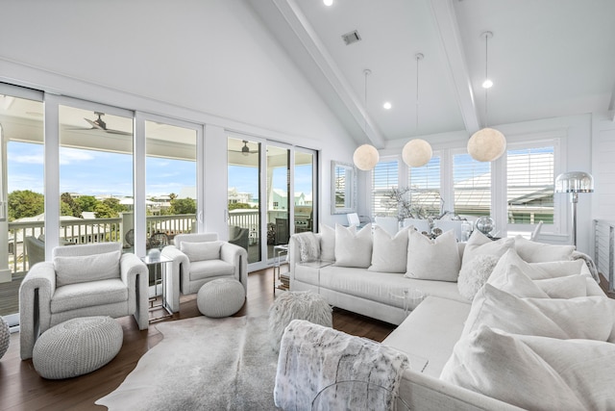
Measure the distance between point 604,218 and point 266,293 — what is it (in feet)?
17.8

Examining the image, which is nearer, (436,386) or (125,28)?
(436,386)

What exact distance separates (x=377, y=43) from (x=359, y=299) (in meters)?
3.91

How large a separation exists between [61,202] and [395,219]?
440cm

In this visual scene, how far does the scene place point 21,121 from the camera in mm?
2902

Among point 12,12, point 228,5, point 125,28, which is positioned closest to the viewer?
point 12,12

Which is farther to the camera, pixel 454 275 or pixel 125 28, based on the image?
pixel 125 28

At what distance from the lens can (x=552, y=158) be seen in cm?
518

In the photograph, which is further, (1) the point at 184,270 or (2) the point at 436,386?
(1) the point at 184,270

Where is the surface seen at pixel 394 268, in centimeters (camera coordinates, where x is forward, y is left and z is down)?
(310, -93, 67)

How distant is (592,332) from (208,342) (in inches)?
97.6

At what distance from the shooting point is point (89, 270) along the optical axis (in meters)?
2.79

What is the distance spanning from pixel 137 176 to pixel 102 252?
3.42 ft

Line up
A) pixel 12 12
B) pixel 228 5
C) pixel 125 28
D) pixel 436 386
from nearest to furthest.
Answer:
1. pixel 436 386
2. pixel 12 12
3. pixel 125 28
4. pixel 228 5

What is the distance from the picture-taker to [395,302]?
106 inches

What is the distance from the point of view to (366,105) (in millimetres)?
6027

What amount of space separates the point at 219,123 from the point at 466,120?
173 inches

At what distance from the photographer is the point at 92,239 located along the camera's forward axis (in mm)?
3404

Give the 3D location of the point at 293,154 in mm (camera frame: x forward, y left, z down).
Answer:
(5715, 275, -1004)

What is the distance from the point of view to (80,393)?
187cm

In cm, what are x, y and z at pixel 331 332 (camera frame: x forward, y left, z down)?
(108, -9, 47)

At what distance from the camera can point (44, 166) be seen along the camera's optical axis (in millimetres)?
2982

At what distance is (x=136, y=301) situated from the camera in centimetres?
280
